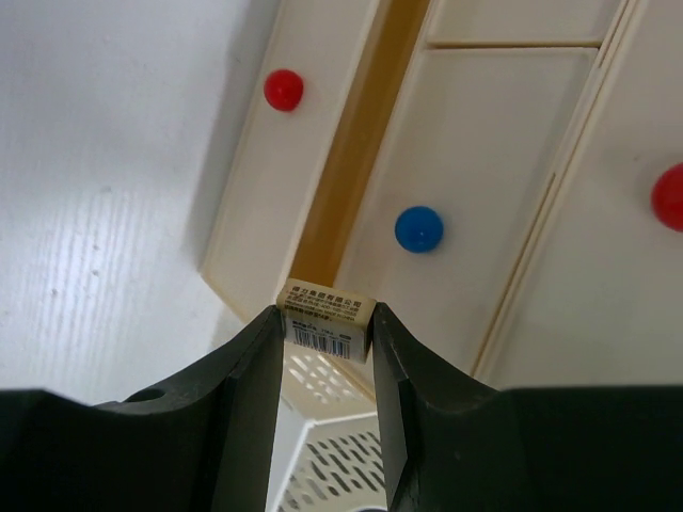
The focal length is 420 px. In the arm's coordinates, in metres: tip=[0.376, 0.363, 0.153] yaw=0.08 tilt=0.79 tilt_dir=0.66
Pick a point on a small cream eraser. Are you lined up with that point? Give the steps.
Small cream eraser: at (326, 320)
Spot straight below the gripper: (328, 313)
Error right in the picture ≈ -0.010 m
Error up in the picture ≈ 0.008 m
Picture right, in the arm's axes = (cos(yaw), sin(yaw)) = (cos(0.08), sin(0.08)) = (0.997, 0.080)
Picture up, in the arm's axes = (-sin(yaw), cos(yaw)) = (-0.080, 0.997)
Move = error right × picture right + error up × picture up = -0.010 × (0.997, 0.080) + 0.008 × (-0.080, 0.997) = (-0.011, 0.007) m
Target = tip + move = (0.376, 0.363) + (-0.011, 0.007) = (0.365, 0.370) m
Length of the move = √((-0.011)² + 0.007²) = 0.013 m
Lined up (within 0.02 m)? 0.013 < 0.02, so yes
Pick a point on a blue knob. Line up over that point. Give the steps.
Blue knob: at (418, 229)
Spot straight below the gripper: (328, 313)
Error right in the picture ≈ 0.045 m
Error up in the picture ≈ 0.019 m
Picture right, in the arm's axes = (cos(yaw), sin(yaw)) = (cos(0.08), sin(0.08)) = (0.997, 0.080)
Picture up, in the arm's axes = (-sin(yaw), cos(yaw)) = (-0.080, 0.997)
Move = error right × picture right + error up × picture up = 0.045 × (0.997, 0.080) + 0.019 × (-0.080, 0.997) = (0.043, 0.023) m
Target = tip + move = (0.376, 0.363) + (0.043, 0.023) = (0.419, 0.386) m
Length of the move = √(0.043² + 0.023²) = 0.049 m
Lined up already (within 0.02 m)? 0.049 ≥ 0.02, so no
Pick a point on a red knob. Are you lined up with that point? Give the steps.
Red knob: at (283, 88)
Spot straight below the gripper: (328, 313)
Error right in the picture ≈ 0.037 m, ignoring height (the point only appears left of the landing spot because of the viewpoint)
Error up in the picture ≈ 0.068 m
Picture right, in the arm's axes = (cos(yaw), sin(yaw)) = (cos(0.08), sin(0.08)) = (0.997, 0.080)
Picture up, in the arm's axes = (-sin(yaw), cos(yaw)) = (-0.080, 0.997)
Move = error right × picture right + error up × picture up = 0.037 × (0.997, 0.080) + 0.068 × (-0.080, 0.997) = (0.031, 0.071) m
Target = tip + move = (0.376, 0.363) + (0.031, 0.071) = (0.407, 0.434) m
Length of the move = √(0.031² + 0.071²) = 0.077 m
Lined up (within 0.02 m)? 0.077 ≥ 0.02, so no
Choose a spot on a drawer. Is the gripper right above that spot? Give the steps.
Drawer: at (459, 21)
Spot straight below the gripper: (328, 313)
Error right in the picture ≈ 0.087 m
Error up in the picture ≈ 0.093 m
Picture right, in the arm's axes = (cos(yaw), sin(yaw)) = (cos(0.08), sin(0.08)) = (0.997, 0.080)
Picture up, in the arm's axes = (-sin(yaw), cos(yaw)) = (-0.080, 0.997)
Move = error right × picture right + error up × picture up = 0.087 × (0.997, 0.080) + 0.093 × (-0.080, 0.997) = (0.079, 0.100) m
Target = tip + move = (0.376, 0.363) + (0.079, 0.100) = (0.455, 0.463) m
Length of the move = √(0.079² + 0.100²) = 0.127 m
Lined up (within 0.02 m)? 0.127 ≥ 0.02, so no
